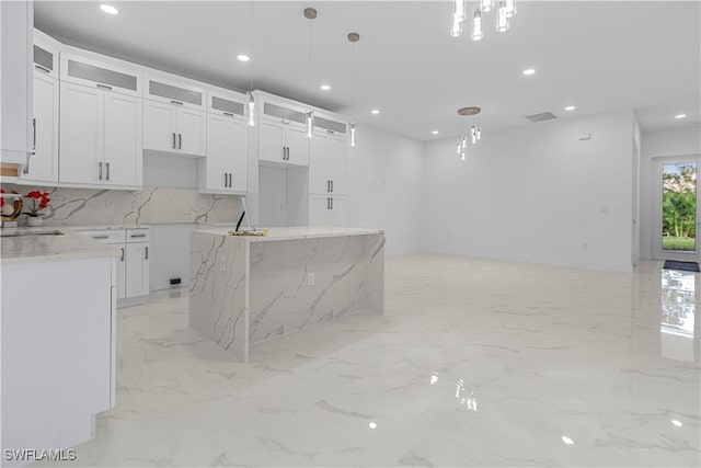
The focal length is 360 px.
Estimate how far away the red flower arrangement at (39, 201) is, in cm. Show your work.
Opposite edges: (24, 196), (50, 196)
Real size ≈ 27.0 cm
Size in the image = 50 - 24 = 26 px
Depth = focal length * real size / size in the image = 360 * 27.0 / 26 = 373.8 cm
